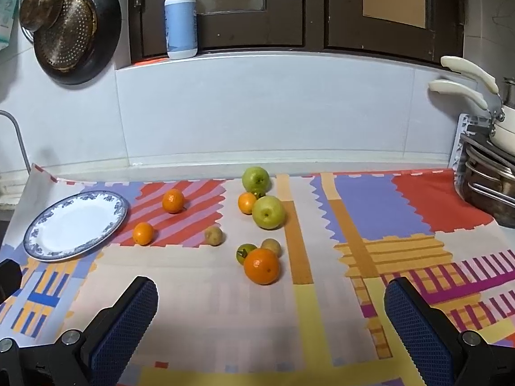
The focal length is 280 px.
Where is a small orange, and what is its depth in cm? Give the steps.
Position in the image: (261, 265)
Edge pixels: (243, 264), (279, 268)
Size in the image = √((279 - 243)² + (268 - 264)²) = 36 px
True size ≈ 4.2 cm
Distance = focal length × true size / size in the image = 280 × 4.2 / 36 = 32.7 cm
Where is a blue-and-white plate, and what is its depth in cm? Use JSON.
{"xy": [79, 223], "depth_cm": 41.2}
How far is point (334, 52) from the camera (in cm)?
49.9
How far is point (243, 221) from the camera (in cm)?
43.3
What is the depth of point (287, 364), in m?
0.223
